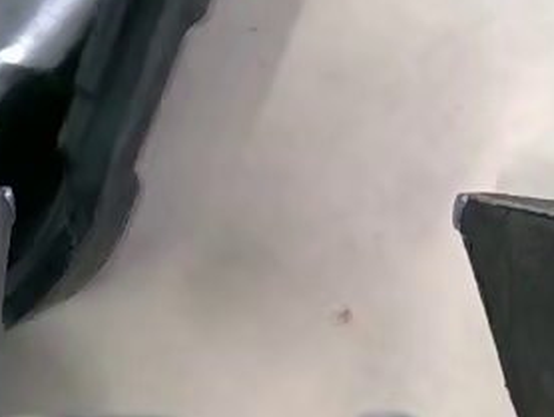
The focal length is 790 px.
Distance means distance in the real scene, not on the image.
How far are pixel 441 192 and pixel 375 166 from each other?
0.036 feet

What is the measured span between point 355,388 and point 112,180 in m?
0.053

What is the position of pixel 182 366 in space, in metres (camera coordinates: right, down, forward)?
(-0.016, 0.027, 0.135)

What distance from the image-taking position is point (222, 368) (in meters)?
0.134

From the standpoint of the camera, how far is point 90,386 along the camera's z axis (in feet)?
0.449

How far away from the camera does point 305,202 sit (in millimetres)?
132

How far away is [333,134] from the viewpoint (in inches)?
5.17

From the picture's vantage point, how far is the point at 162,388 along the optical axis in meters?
0.135

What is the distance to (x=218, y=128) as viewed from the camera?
5.28 inches

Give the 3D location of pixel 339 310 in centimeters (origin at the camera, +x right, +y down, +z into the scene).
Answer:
(1.0, 1.6, 13.1)

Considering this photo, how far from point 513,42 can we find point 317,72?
0.101 ft

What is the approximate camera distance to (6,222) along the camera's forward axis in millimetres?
100

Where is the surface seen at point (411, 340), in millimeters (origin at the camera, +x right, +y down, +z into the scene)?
(21, 21, 129)

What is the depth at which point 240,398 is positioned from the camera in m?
0.133

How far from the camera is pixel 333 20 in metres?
0.132

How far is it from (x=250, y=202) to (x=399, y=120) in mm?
28

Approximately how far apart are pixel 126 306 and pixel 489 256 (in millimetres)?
64
